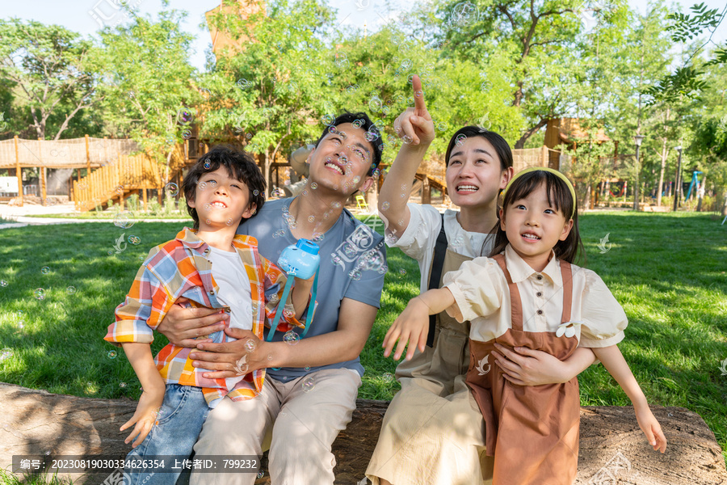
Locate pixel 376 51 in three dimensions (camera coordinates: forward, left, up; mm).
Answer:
(8742, -260, 3725)

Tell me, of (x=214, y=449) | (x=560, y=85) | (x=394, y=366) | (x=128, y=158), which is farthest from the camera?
(x=560, y=85)

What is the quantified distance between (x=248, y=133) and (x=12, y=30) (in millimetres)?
23550

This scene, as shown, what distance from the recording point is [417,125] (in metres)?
1.86

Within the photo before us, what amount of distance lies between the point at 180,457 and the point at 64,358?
217cm

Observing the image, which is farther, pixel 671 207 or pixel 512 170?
pixel 671 207

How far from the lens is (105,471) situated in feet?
6.56

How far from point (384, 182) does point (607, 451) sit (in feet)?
5.18

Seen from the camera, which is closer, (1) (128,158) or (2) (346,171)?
(2) (346,171)

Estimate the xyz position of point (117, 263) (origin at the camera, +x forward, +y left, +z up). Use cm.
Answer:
(634, 348, -29)

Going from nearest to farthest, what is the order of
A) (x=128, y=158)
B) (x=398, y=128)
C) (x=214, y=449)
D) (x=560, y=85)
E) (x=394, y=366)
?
(x=214, y=449), (x=398, y=128), (x=394, y=366), (x=128, y=158), (x=560, y=85)

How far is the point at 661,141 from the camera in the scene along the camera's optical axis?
25453mm

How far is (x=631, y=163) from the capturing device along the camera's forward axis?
2348cm

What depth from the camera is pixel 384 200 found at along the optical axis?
6.79ft

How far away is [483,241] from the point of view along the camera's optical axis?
2.15 m

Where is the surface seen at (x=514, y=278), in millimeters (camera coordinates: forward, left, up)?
(1766, -596, -142)

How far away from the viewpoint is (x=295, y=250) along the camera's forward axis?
166 centimetres

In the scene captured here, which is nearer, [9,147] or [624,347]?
[624,347]

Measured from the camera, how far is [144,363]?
165cm

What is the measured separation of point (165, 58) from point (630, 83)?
21.3 m

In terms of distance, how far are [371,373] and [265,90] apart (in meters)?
10.4

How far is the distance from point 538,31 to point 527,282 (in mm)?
23027

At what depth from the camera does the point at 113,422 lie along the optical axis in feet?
7.07
